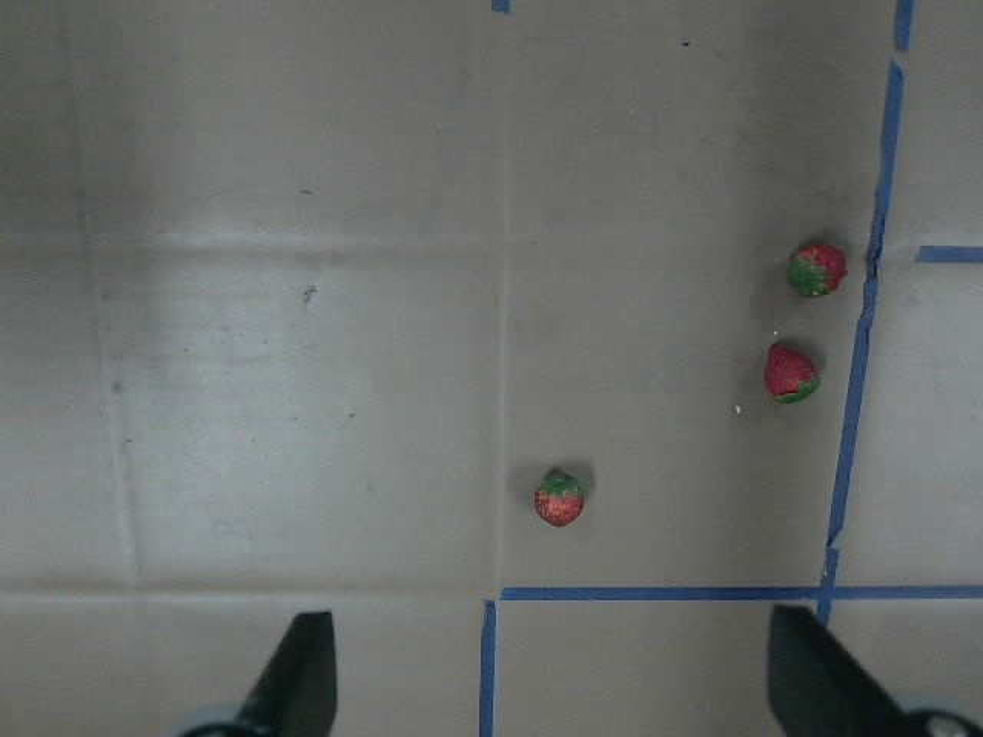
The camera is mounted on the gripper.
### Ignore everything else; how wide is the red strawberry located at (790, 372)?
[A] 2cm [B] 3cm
B

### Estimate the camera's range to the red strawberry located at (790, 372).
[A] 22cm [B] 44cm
B

